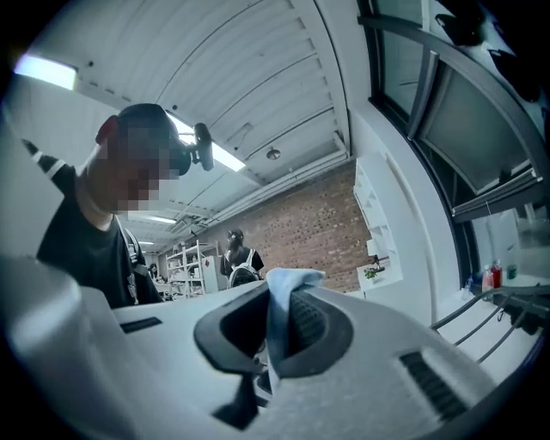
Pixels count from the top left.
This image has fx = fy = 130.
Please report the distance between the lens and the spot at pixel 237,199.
Around 3.33 metres.
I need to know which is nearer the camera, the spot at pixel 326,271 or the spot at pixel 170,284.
The spot at pixel 326,271.
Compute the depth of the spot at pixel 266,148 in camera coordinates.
Around 1.97 metres.
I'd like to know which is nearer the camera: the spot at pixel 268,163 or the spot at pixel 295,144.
The spot at pixel 295,144.
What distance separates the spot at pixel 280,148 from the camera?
Around 2.03 metres.
